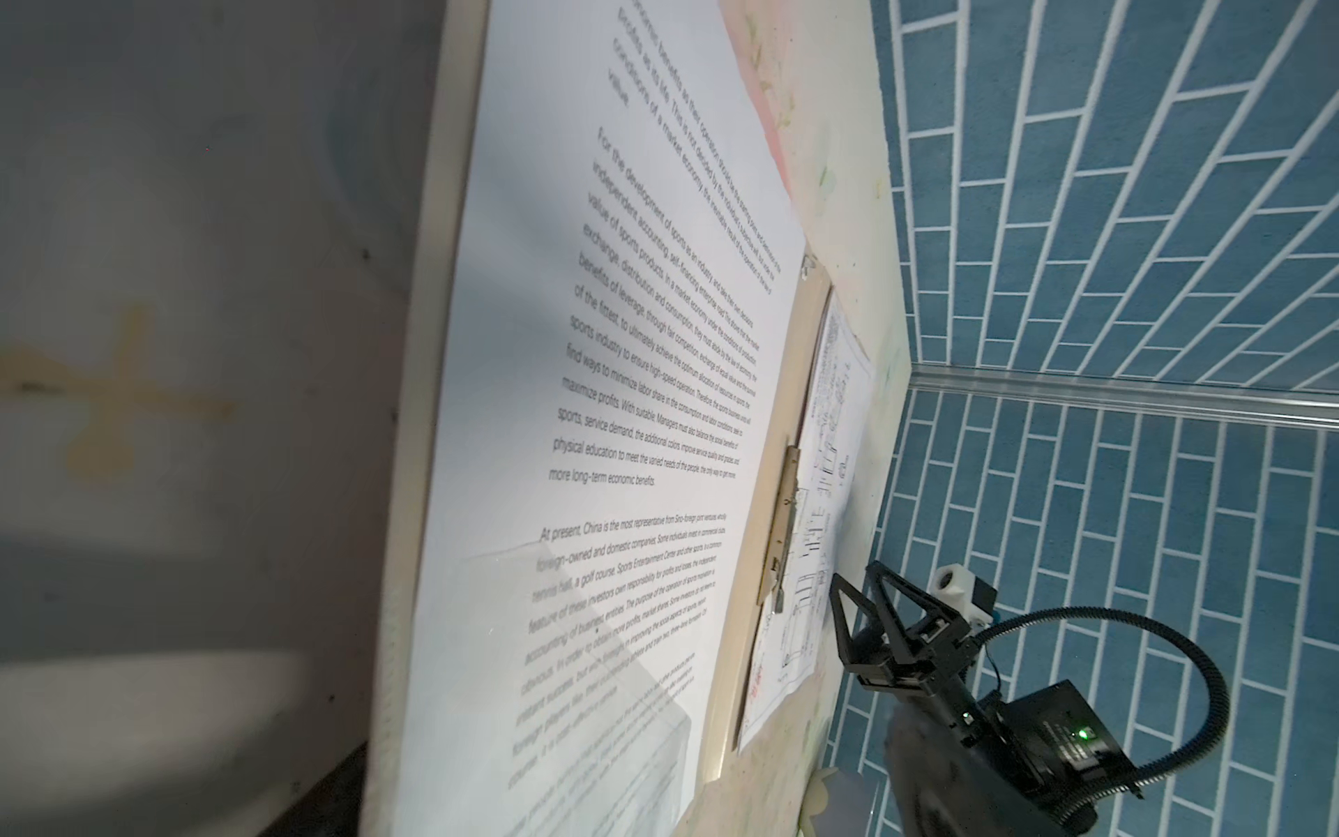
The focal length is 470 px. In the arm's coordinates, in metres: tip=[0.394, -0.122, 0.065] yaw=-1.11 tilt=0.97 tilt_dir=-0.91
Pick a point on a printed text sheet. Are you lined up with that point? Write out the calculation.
Printed text sheet: pixel (615, 434)
Spot straight below the gripper: (499, 637)
Offset right in the image ≈ 0.049 m
Offset up in the image ≈ 0.038 m
Image right, in the arm's axes = (cos(yaw), sin(yaw)) = (cos(-1.11), sin(-1.11)) = (0.445, -0.896)
Image up, in the arm's axes = (-sin(yaw), cos(yaw)) = (0.896, 0.445)
Move = offset right · image right + offset up · image up = 0.049 · (0.445, -0.896) + 0.038 · (0.896, 0.445) = (0.056, -0.027) m
Goal = tip + move = (0.394, -0.122) + (0.056, -0.027) = (0.450, -0.149) m
Length of the move = √(0.056² + (-0.027)²) = 0.062 m
Lined up (within 0.02 m)? 0.062 ≥ 0.02, so no
